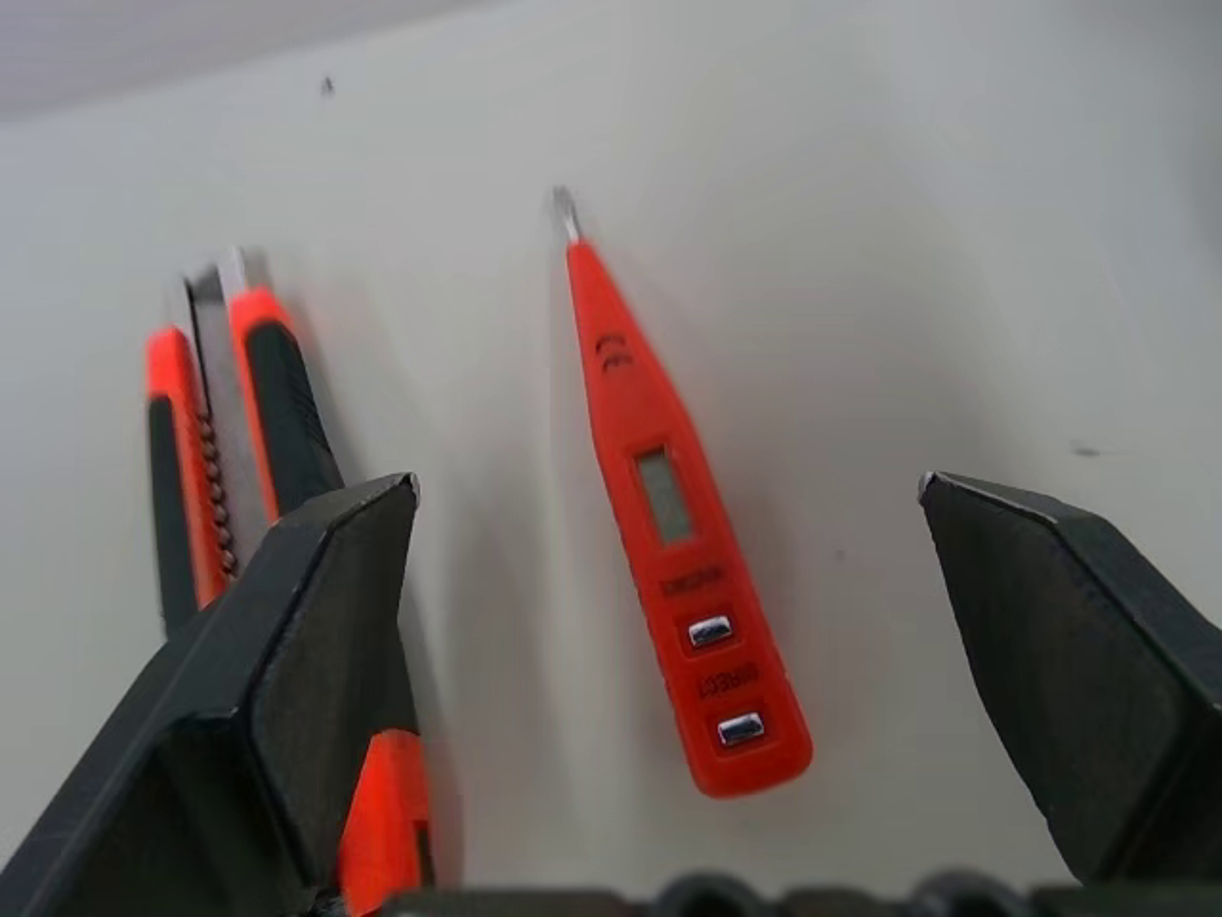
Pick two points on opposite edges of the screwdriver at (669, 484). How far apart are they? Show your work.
Real size ≈ 1.7 cm
Endpoints: (611, 505), (709, 470)
Apparent size = √((709 − 611)² + (505 − 470)²) = 104 px
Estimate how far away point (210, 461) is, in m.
0.146
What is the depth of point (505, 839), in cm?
11.5
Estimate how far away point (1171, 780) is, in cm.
6.0
